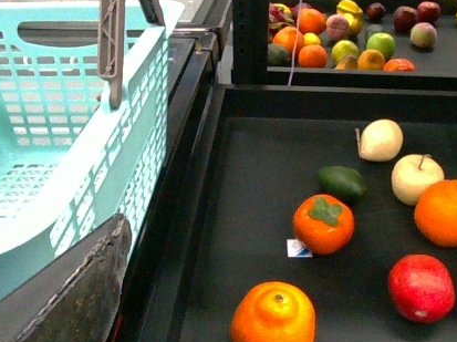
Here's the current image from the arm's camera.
Need to know: does aligning with the grey handle require a leftward move of the jaws? Reply YES or NO. Answer: YES
Relative to the gripper, where exactly is the bright orange knobbed tangerine: left/right, above/below, ahead/behind? Answer in a sentence. Answer: The move is 0.1 cm to the left, 32.4 cm down and 21.7 cm forward.
How far should the fingers shift up or down, in the wrist frame, to be in line with the grey handle? Answer in a sentence. Answer: That's 0.8 cm up, gripper frame.
How much does the wrist need to advance for the fingertips to be even with the grey handle? Answer in a sentence. Answer: It's 19.3 cm.
